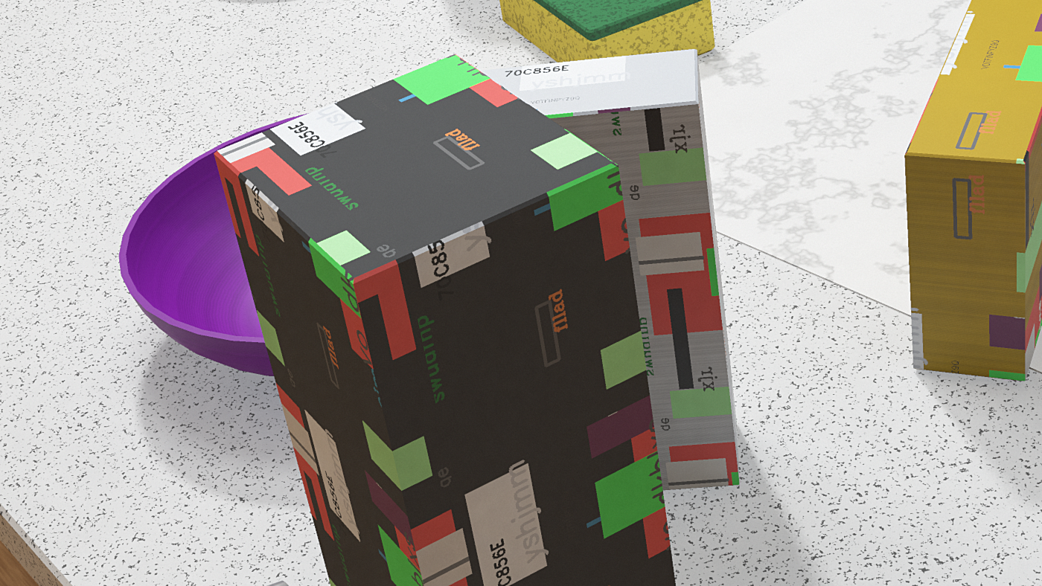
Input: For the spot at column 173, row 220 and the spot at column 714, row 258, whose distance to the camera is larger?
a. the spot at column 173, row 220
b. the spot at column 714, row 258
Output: a. the spot at column 173, row 220
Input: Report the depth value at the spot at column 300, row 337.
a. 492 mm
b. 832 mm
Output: a. 492 mm
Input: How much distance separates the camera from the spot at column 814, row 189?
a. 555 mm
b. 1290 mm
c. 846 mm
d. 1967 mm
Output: c. 846 mm
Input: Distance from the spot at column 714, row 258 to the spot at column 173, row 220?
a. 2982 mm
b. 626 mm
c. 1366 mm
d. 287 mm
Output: d. 287 mm
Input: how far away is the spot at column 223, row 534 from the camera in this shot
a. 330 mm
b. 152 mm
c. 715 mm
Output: c. 715 mm
